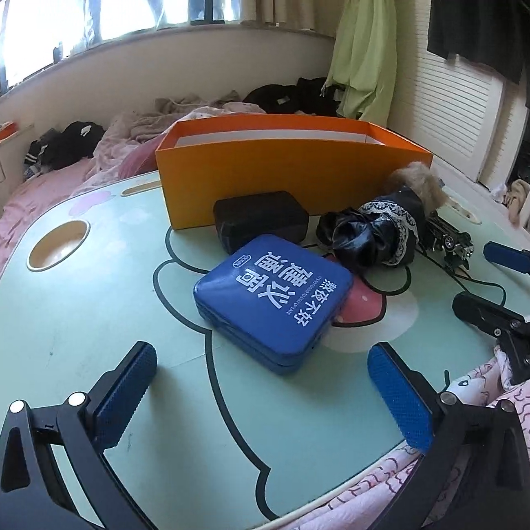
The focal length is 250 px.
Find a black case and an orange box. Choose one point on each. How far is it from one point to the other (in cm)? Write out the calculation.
Black case: at (245, 217), depth ≈ 14.9 cm
Orange box: at (333, 164), depth ≈ 16.6 cm
Gap in the image plane ≈ 8.0 cm
Depth gap = 16.6 - 14.9 = 1.7 cm
Straight-line distance = √(gap in the image plane² + depth gap²) = √(8.0² + 1.7²) = 8.2 cm
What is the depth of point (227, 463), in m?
0.074
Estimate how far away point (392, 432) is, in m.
0.079
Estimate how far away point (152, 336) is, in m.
0.118
